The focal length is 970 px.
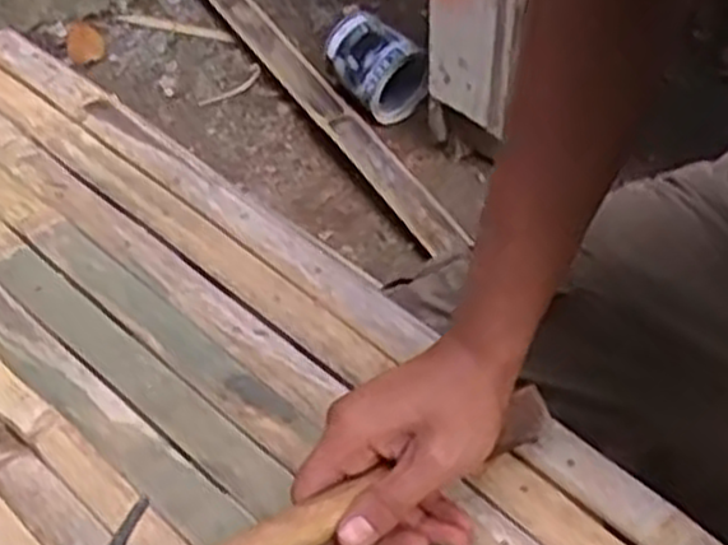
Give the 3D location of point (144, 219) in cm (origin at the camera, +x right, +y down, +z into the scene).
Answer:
(-14.6, -3.5, 65.7)

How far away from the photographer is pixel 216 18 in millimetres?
1575

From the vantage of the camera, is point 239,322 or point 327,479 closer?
point 327,479

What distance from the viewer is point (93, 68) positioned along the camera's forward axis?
1500mm

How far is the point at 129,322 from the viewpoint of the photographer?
605 millimetres

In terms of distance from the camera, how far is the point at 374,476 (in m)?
0.482

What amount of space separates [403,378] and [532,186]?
11.7 centimetres

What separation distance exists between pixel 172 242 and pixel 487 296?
244 millimetres

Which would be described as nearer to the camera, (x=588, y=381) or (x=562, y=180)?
(x=562, y=180)

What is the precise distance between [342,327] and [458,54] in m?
0.675

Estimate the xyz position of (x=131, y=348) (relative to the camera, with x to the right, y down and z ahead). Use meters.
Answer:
(-0.139, 0.046, 0.588)

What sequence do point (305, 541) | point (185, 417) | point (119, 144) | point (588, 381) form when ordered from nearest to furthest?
point (305, 541)
point (185, 417)
point (588, 381)
point (119, 144)

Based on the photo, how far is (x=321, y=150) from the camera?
1.383m

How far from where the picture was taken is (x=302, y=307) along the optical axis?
23.88 inches

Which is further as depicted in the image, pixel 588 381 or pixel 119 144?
pixel 119 144

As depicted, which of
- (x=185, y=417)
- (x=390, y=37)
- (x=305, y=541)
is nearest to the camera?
(x=305, y=541)

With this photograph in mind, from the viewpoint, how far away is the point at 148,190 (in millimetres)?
671

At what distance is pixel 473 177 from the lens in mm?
1344

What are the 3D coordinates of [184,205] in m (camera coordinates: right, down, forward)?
(-0.120, -0.044, 0.658)

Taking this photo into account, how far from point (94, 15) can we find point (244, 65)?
266mm

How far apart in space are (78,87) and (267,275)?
23.7 centimetres

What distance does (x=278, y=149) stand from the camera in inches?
54.43

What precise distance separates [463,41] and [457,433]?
0.786 metres
